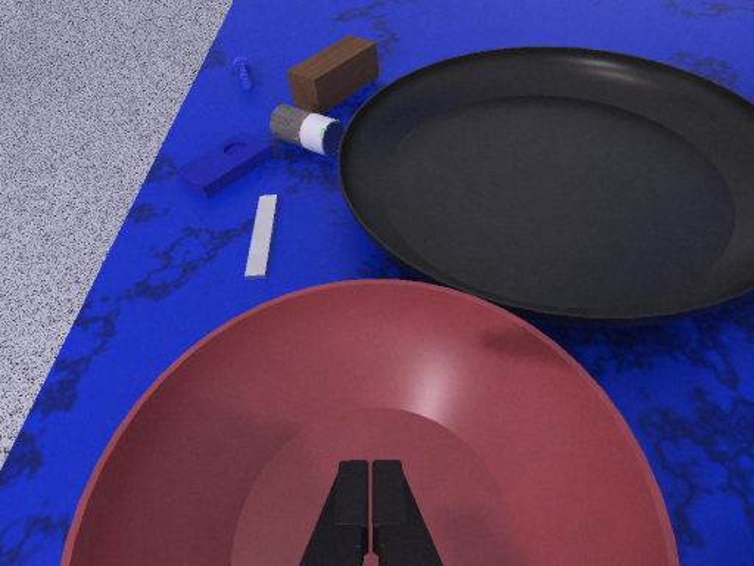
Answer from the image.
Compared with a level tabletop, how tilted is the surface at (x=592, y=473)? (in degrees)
58
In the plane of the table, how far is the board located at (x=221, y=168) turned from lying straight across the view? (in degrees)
49
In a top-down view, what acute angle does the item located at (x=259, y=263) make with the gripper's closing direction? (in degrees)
88
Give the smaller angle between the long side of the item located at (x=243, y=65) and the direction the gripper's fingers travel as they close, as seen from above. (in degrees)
74
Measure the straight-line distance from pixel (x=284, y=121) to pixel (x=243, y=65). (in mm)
134
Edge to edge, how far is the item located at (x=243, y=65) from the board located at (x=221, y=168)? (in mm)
78
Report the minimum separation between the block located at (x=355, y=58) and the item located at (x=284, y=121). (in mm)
25
